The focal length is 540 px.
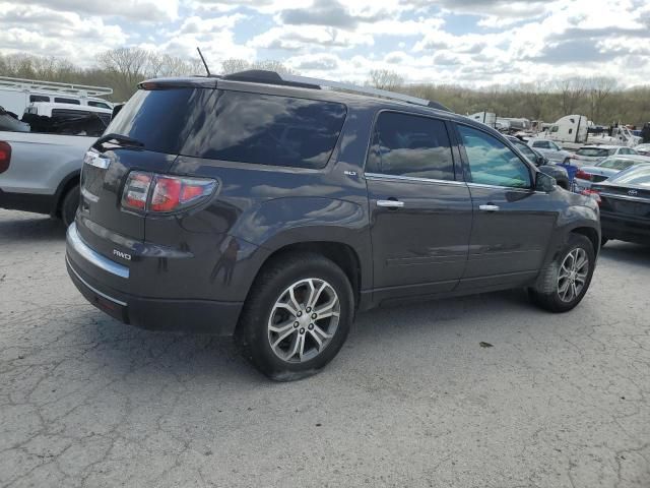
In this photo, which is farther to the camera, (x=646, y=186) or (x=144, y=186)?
(x=646, y=186)

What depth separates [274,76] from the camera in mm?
3508

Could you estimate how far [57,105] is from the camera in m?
11.2

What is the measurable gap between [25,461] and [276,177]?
1907 millimetres

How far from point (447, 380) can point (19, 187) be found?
17.3 feet

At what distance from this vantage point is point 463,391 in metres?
3.54

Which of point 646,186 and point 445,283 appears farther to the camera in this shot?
point 646,186

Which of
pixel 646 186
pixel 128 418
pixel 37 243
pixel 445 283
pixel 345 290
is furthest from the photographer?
pixel 646 186

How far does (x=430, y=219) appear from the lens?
155 inches

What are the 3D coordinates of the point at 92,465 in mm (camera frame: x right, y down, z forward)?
(-1086, 1033, 2547)

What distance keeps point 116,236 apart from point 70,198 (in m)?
3.92

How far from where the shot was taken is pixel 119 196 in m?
3.10

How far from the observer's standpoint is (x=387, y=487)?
255cm

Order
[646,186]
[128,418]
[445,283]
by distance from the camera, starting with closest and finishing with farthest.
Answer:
[128,418]
[445,283]
[646,186]

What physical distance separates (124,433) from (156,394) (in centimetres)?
43

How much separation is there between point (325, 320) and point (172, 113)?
5.28ft

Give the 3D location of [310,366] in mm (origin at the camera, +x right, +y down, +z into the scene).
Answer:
(-96, 799, 3557)

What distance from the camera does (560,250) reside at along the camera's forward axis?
5.09 meters

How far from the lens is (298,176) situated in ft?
10.8

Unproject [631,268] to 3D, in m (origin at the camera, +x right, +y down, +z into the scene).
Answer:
(4.19, 0.34, 7.45)

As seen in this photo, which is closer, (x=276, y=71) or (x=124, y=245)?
(x=124, y=245)

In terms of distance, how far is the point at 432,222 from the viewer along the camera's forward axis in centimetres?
397

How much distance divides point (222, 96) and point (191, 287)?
3.68 feet
